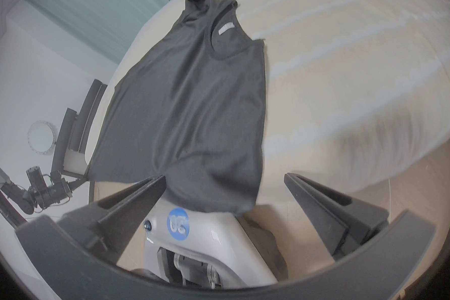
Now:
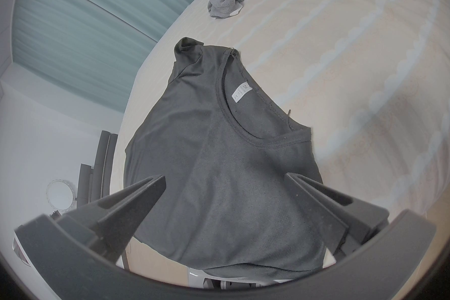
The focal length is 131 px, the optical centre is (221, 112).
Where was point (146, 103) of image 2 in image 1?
[146, 46]
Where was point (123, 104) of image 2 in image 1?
[122, 53]
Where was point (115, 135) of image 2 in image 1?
[105, 85]
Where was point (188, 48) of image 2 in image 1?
out of view
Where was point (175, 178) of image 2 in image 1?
[154, 97]
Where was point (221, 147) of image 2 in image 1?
[202, 67]
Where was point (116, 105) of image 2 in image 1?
[114, 56]
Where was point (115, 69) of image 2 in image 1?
[122, 19]
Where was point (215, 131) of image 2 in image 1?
[201, 56]
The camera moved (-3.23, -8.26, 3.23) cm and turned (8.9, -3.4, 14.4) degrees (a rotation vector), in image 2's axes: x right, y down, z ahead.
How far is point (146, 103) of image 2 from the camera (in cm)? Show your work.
In image 1: (146, 46)
Lens distortion: too large to triangulate
Depth by eye: about 52.2 cm
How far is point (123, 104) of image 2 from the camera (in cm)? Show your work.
In image 1: (122, 53)
Lens distortion: too large to triangulate
Depth by eye: about 205.0 cm
